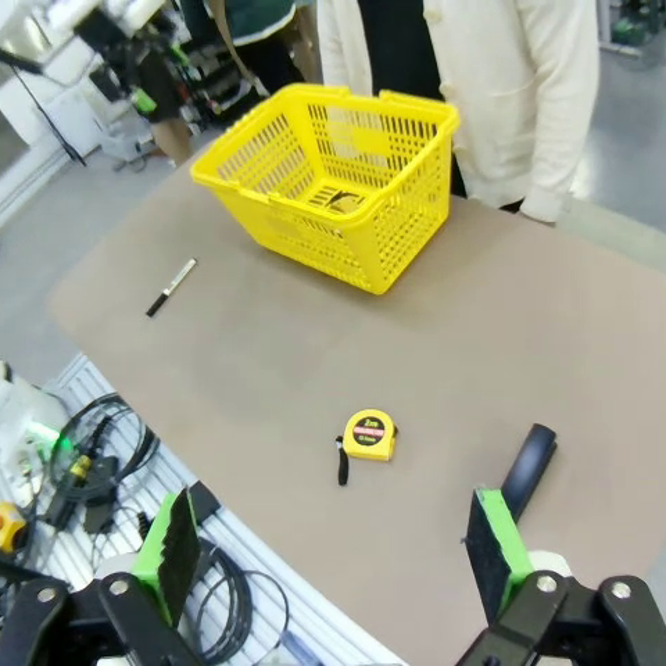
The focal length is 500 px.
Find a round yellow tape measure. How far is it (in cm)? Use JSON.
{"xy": [371, 430], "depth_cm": 58.4}
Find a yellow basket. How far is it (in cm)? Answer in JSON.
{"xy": [333, 176], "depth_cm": 89.3}
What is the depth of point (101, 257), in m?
1.040
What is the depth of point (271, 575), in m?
0.686
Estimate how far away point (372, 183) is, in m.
0.839
